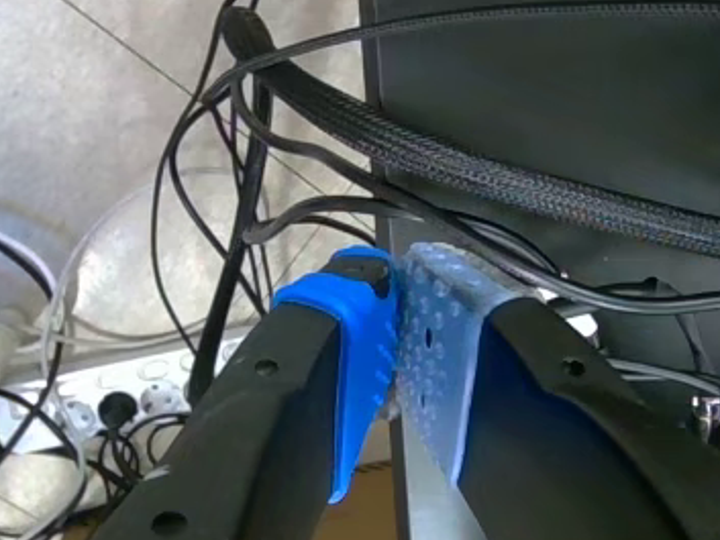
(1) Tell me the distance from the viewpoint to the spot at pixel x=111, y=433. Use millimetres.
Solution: 822 millimetres.
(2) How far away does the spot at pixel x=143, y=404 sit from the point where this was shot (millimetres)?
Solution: 827 millimetres.
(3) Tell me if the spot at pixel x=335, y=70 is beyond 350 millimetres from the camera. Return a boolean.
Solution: True
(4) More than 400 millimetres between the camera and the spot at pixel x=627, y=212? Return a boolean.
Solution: False
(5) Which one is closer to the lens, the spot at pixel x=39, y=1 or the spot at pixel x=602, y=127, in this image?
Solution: The spot at pixel x=602, y=127.
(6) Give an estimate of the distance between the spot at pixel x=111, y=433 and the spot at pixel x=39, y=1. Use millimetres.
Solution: 445 millimetres.
